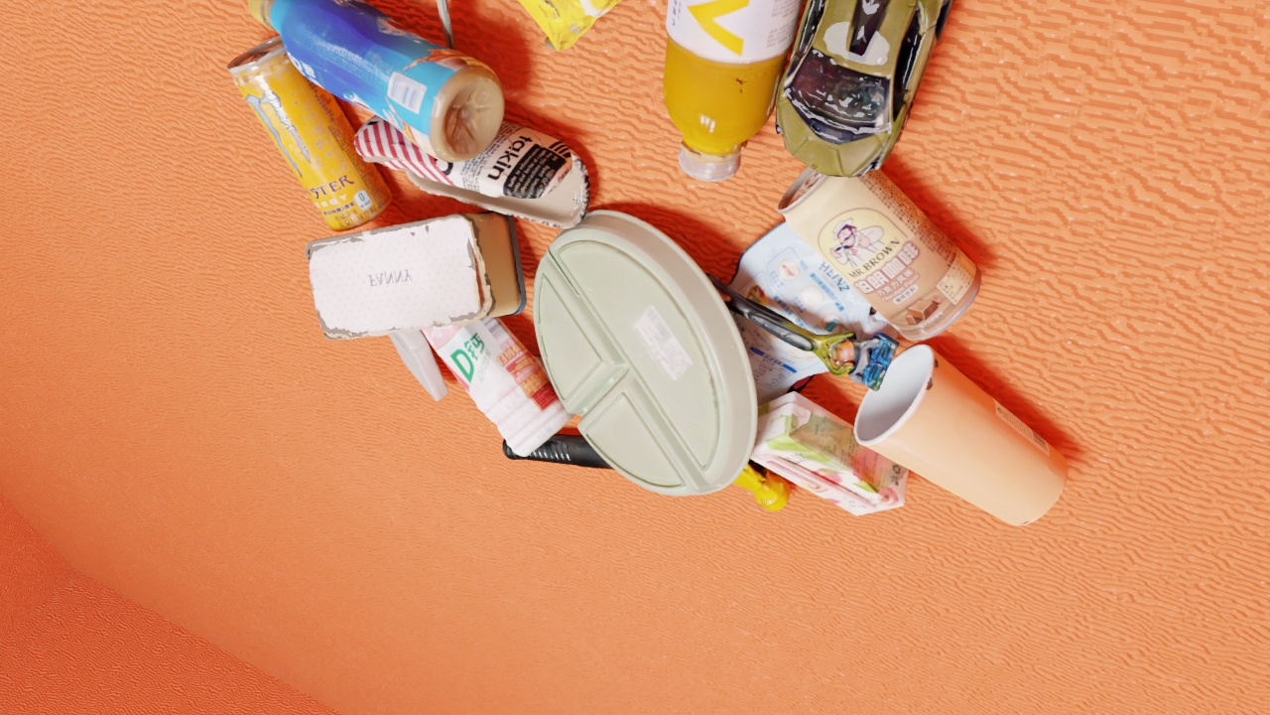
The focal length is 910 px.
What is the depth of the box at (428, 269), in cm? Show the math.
Edge pixels: (312, 293), (519, 258)
Actual span: about 16.6 cm
Apparent span = sqrt((519 - 312)^2 + (293 - 258)^2) = 210 px
Depth = focal length * actual span / apparent span = 910 * 16.6 / 210 = 71.9 cm
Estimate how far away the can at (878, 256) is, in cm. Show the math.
Edge pixels: (805, 169), (956, 320)
Actual span: about 12.5 cm
Apparent span = sqrt((956 - 805)^2 + (320 - 169)^2) = 214 px
Depth = focal length * actual span / apparent span = 910 * 12.5 / 214 = 53.2 cm
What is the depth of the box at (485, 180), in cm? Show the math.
Edge pixels: (358, 129), (589, 194)
Actual span: about 16.9 cm
Apparent span = sqrt((589 - 358)^2 + (194 - 129)^2) = 240 px
Depth = focal length * actual span / apparent span = 910 * 16.9 / 240 = 64.1 cm
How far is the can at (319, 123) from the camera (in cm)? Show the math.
Edge pixels: (254, 45), (370, 221)
Actual span: about 16.3 cm
Apparent span = sqrt((370 - 254)^2 + (221 - 45)^2) = 211 px
Depth = focal length * actual span / apparent span = 910 * 16.3 / 211 = 70.3 cm
